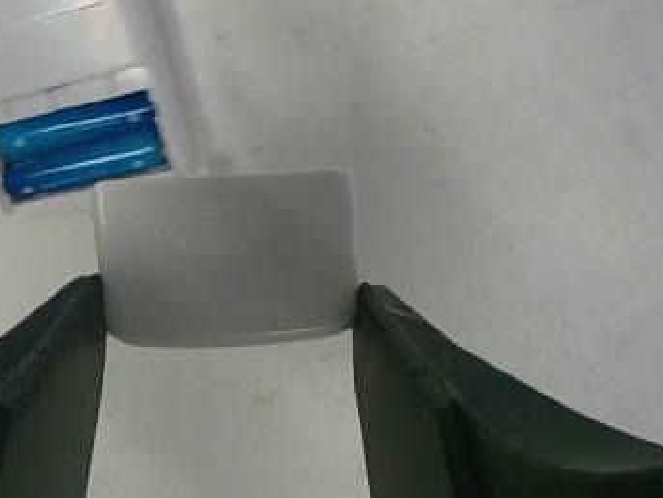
Prompt: Need depth of the surface at column 389, row 454 from the camera. Report lengths in centimeters. Round it.
Response: 12

Prompt: Which of the white cover @ column 228, row 251 and the surface at column 215, row 83 is the camera farther from?
Response: surface at column 215, row 83

Prompt: What distance is the surface at column 614, row 186 from the camera at (centimeters)? Round it.
Response: 21

Prompt: I want the one farther from the camera, the surface at column 644, row 430 or the surface at column 372, row 288.
Response: surface at column 644, row 430

Prompt: what's the real distance the surface at column 215, row 83 to the white cover @ column 228, row 251
Report lengths in centimeters. Round it.
Response: 7

Prompt: Let me know the depth of the surface at column 125, row 165. Report lengths in centimeters. Round it.
Response: 19

Prompt: What's the distance to the surface at column 79, row 244 from the camera position (centimeters)? Round it.
Response: 21

Prompt: Not the pixel distance, the real one: how far is the surface at column 79, row 244 from the surface at column 125, row 165 (centimeters)? Round it.
Response: 4

